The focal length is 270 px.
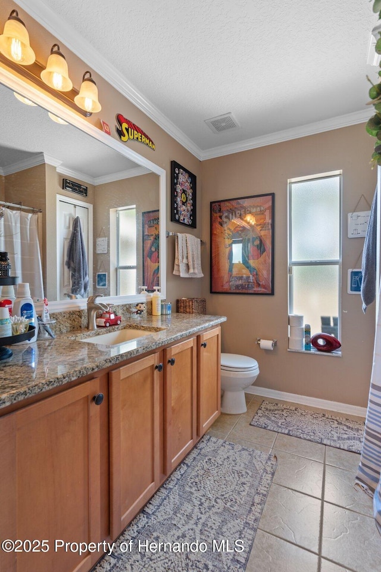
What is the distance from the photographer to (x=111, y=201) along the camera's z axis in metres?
1.88

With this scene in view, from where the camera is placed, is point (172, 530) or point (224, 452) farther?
point (224, 452)

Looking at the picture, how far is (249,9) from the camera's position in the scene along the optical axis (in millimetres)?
1458

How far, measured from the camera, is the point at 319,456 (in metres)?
1.82

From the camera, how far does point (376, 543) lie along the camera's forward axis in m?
1.23

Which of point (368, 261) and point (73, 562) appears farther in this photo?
point (368, 261)

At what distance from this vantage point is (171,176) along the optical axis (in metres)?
2.53

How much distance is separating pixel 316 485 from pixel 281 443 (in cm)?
39

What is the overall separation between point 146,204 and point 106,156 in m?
0.49

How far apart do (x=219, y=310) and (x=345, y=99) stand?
2.19 meters

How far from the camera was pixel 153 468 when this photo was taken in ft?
4.62

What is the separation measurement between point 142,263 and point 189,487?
1.55 m

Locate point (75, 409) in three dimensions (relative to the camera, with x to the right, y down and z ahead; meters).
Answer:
(-0.41, 0.44, 0.96)

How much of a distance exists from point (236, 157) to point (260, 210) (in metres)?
0.67

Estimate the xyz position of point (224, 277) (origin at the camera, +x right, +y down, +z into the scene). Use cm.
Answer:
(37, -9, 297)

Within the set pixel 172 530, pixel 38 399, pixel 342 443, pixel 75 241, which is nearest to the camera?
pixel 38 399

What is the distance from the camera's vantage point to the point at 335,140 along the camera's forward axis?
244cm

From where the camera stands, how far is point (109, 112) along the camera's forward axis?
186 centimetres

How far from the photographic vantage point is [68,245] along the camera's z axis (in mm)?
1592

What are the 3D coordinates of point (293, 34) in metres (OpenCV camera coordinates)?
(0.62, -1.51, 1.60)

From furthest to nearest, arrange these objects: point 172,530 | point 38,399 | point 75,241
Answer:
point 75,241, point 172,530, point 38,399

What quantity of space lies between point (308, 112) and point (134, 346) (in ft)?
8.09

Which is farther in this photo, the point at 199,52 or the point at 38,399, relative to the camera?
the point at 199,52
